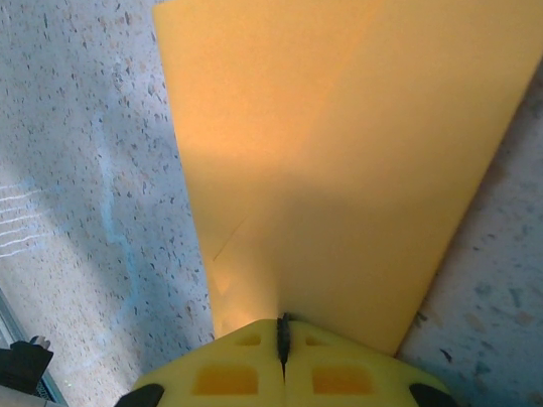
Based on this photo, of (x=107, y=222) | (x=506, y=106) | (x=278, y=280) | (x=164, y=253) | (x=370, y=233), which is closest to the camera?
(x=506, y=106)

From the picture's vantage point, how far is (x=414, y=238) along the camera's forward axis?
0.210 feet

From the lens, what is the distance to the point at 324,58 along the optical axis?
67 mm

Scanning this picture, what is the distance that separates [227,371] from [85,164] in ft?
0.420

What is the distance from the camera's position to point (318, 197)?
7.6 cm

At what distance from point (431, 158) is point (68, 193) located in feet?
0.605

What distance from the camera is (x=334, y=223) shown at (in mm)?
75

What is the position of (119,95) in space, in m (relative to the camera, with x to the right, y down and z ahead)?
(-0.050, -0.035, 0.129)

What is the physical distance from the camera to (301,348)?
0.076 m

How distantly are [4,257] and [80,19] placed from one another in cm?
34.3

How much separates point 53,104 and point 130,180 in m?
0.073

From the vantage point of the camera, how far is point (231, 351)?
75mm

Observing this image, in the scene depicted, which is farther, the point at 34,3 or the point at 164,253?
the point at 34,3

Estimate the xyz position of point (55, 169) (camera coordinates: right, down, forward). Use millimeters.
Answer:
(-108, -17, 199)

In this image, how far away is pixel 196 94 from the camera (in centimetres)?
9.6

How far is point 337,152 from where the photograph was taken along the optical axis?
7.0 centimetres

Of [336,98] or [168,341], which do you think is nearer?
[336,98]

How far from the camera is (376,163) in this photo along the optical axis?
0.214ft

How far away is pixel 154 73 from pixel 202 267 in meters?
0.057

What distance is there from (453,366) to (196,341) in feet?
0.290

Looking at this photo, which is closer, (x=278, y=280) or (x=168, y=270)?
(x=278, y=280)

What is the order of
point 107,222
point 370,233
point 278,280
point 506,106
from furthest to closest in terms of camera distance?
point 107,222, point 278,280, point 370,233, point 506,106

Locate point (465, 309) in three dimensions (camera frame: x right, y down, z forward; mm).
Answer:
(31, 17, 62)
